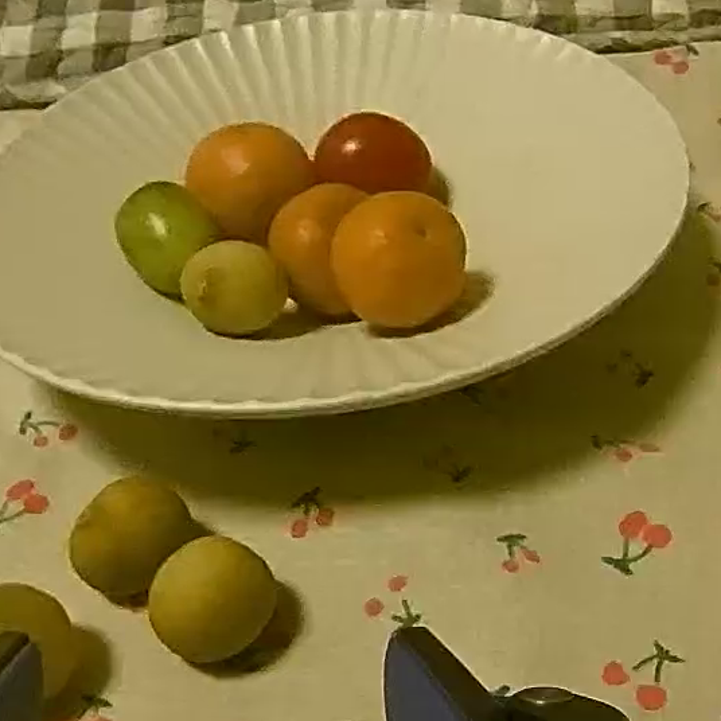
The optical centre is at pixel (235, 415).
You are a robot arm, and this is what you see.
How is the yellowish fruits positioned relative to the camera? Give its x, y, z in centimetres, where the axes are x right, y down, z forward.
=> (-0.2, 3.8, 20.1)
